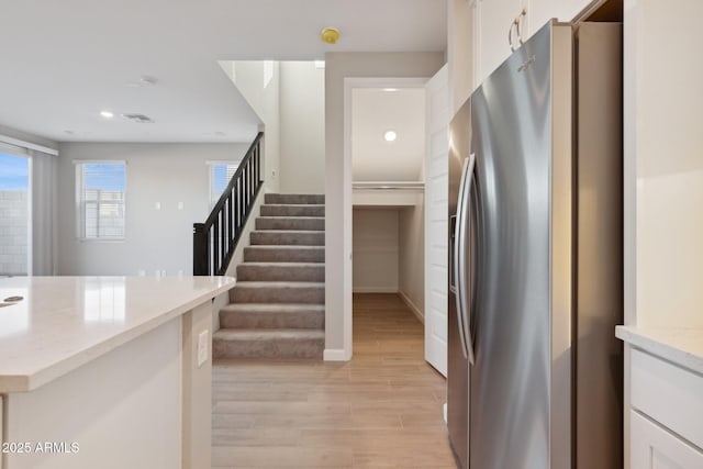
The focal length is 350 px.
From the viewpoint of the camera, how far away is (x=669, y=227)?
0.83 metres

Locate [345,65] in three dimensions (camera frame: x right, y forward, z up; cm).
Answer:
(-5, 307, 149)

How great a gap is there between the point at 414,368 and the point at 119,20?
351 cm

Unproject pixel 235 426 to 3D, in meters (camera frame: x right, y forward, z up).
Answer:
(-0.66, 1.99, -1.10)

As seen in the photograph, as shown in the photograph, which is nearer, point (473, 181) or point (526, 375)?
point (526, 375)

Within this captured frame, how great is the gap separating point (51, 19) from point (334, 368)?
341 cm

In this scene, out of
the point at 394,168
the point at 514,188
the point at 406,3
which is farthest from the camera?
the point at 394,168

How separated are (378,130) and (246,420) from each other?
388 cm

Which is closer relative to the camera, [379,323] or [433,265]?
[433,265]

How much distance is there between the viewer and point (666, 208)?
0.83 meters

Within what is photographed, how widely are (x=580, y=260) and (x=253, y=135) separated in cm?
576

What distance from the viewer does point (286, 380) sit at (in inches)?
103

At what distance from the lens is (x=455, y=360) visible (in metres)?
1.69

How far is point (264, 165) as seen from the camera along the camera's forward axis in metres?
5.03

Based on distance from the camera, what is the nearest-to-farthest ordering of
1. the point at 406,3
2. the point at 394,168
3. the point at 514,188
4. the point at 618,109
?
the point at 618,109
the point at 514,188
the point at 406,3
the point at 394,168

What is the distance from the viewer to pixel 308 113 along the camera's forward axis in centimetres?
621

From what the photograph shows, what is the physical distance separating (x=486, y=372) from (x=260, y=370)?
6.69 ft

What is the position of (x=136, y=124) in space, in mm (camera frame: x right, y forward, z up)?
(-3269, 5316, 1672)

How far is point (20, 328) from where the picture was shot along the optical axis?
68 centimetres

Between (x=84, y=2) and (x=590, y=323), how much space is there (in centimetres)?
341

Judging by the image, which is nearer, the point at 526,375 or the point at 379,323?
the point at 526,375

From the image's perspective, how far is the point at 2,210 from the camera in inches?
226

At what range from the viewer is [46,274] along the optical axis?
19.9 ft
